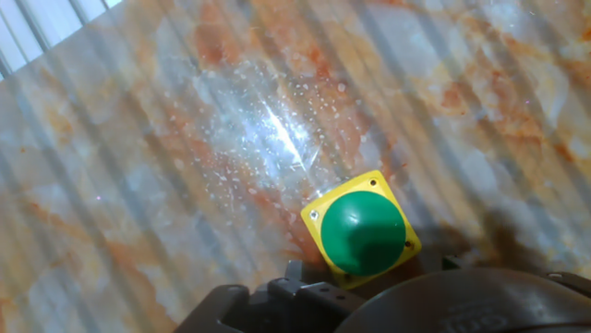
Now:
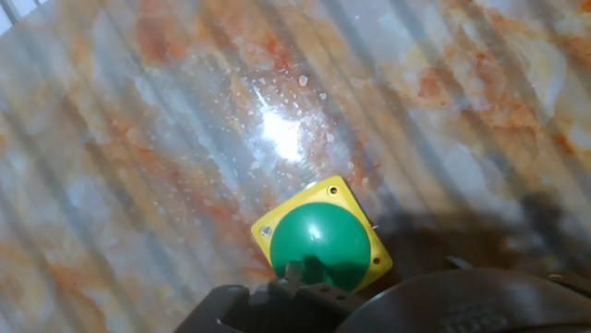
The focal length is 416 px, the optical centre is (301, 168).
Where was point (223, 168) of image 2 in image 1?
[268, 162]
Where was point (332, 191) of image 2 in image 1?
[372, 182]
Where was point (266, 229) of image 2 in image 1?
[313, 213]
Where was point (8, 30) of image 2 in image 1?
[79, 29]
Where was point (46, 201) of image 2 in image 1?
[107, 184]
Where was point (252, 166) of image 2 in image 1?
[293, 161]
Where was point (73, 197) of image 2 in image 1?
[132, 182]
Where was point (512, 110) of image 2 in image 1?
[521, 122]
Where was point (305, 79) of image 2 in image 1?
[343, 86]
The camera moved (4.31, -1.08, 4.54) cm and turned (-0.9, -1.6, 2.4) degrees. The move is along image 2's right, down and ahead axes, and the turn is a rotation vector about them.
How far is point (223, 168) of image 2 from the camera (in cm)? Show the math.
Same point in image 1: (268, 162)
Lens distortion: small
With the camera's turn undone = (268, 162) rotated by (0.9, 1.6, -2.4) degrees = (279, 157)
Disparity in x = 279 − 223 = 56 px
Pixels from centre = 279 − 301 = -22 px
Depth = (focal length × move right − pixels from centre × move ahead) / disparity = (416 × 4.31 − (-22) × 4.54) / 56 = (1792.96 − (-99.88)) / 56 = 1892.84 / 56 = 33.8 cm
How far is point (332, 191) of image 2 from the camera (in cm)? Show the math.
Same point in image 1: (372, 182)
Lens distortion: small
With the camera's turn undone = (372, 182) rotated by (0.9, 1.6, -2.4) degrees = (384, 172)
Disparity in x = 384 − 332 = 52 px
Pixels from centre = 384 − 301 = 83 px
Depth = (focal length × move right − pixels from centre × move ahead) / disparity = (416 × 4.31 − 83 × 4.54) / 52 = (1792.96 − 376.82) / 52 = 1416.14 / 52 = 27.2 cm
